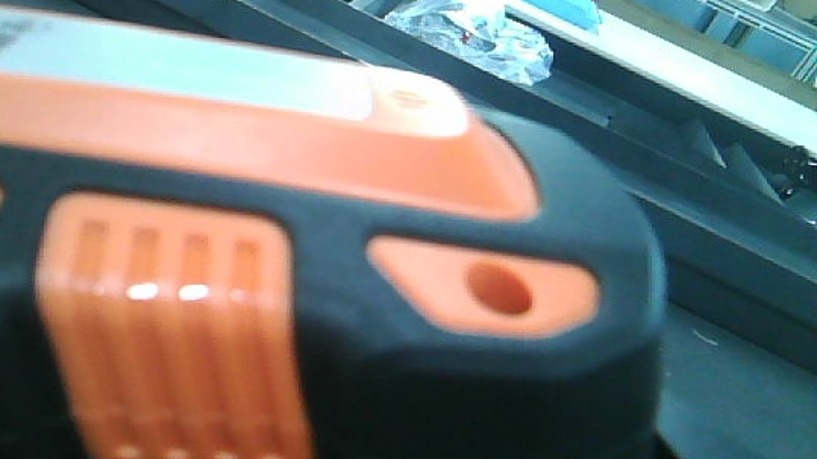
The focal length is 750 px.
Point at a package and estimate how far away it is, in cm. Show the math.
Location: (464, 23)
Opposite edges: (421, 0), (551, 62)
Apparent span = sqrt((551 - 421)^2 + (62 - 0)^2) = 144 px
Real span ≈ 27.5 cm
Depth = focal length * real span / apparent span = 750 * 27.5 / 144 = 143.2 cm
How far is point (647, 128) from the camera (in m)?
1.547
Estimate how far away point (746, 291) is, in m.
0.677
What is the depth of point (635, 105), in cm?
167.0
